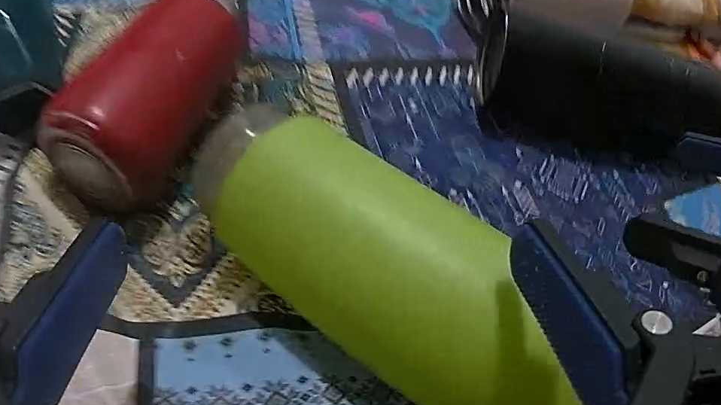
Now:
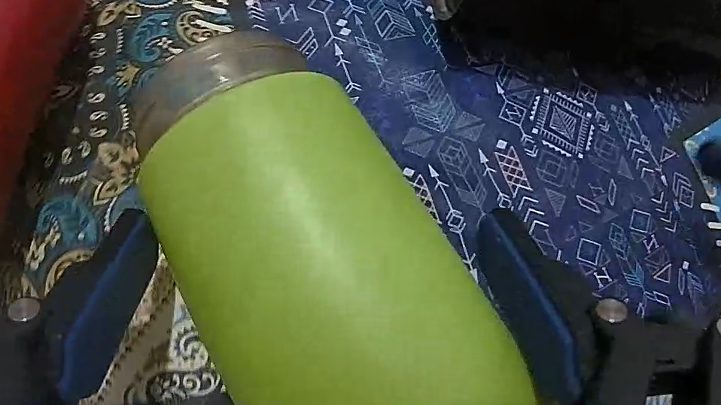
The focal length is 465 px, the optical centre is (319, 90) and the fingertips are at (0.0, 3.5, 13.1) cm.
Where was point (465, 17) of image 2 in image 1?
[495, 104]
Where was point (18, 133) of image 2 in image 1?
[188, 127]
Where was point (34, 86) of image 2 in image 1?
[205, 99]
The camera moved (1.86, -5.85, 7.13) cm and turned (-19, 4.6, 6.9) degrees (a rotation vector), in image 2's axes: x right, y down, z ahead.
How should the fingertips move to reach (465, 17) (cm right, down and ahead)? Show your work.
Match in image 1: (495, 104)
Lens distortion: small
With the camera's turn undone = (495, 104) rotated by (19, -4.6, -6.9) degrees = (452, -73)
Parallax in y = -73 - 17 = -90 px
Pixels from centre = -73 - 90 = -163 px
Depth = (focal length * move down - pixels from centre * move ahead) / parallax = (465 * (-5.85) - (-163) * 7.13) / (-90) = (-2720.25 - (-1162.19)) / (-90) = -1558.06 / (-90) = 17.3 cm
Right of the camera: about 5.7 cm
Down from the camera: about -2.8 cm
Offset = (right, down, depth) - fingertips = (5.7, -2.8, 17.3) - (0.0, 3.5, 13.1) = (5.7, -6.3, 4.2) cm
Between the fingers? no
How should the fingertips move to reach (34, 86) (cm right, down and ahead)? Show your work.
Match in image 1: (205, 99)
Lens distortion: large, but it has little effect on this depth
With the camera's turn undone = (205, 99) rotated by (19, -4.6, -6.9) degrees = (150, -44)
Parallax in y = -44 - 86 = -130 px
Pixels from centre = -44 - 90 = -134 px
Depth = (focal length * move down - pixels from centre * move ahead) / parallax = (465 * (-5.85) - (-134) * 7.13) / (-130) = (-2720.25 - (-955.42)) / (-130) = -1764.83 / (-130) = 13.6 cm
Right of the camera: about -9.7 cm
Down from the camera: about -0.1 cm
Offset = (right, down, depth) - fingertips = (-9.7, -0.1, 13.6) - (0.0, 3.5, 13.1) = (-9.7, -3.6, 0.5) cm
Between the fingers? no
